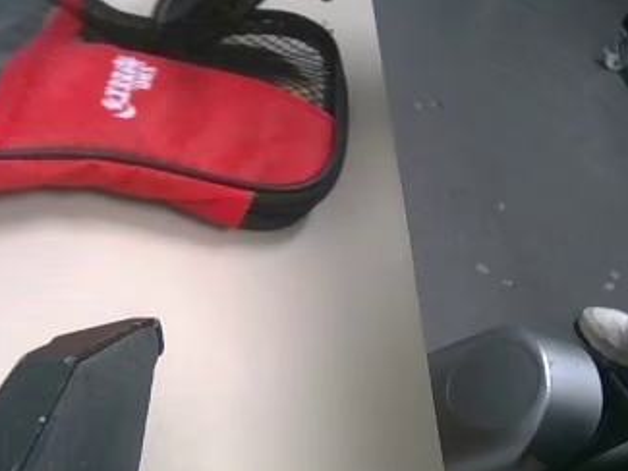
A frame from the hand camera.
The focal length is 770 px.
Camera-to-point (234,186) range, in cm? 26.8 centimetres.
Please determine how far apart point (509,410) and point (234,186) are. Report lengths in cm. 22.9 centimetres.
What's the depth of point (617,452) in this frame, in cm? 34.8 centimetres.
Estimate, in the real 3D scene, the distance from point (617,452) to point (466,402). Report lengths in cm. 10.9 centimetres.
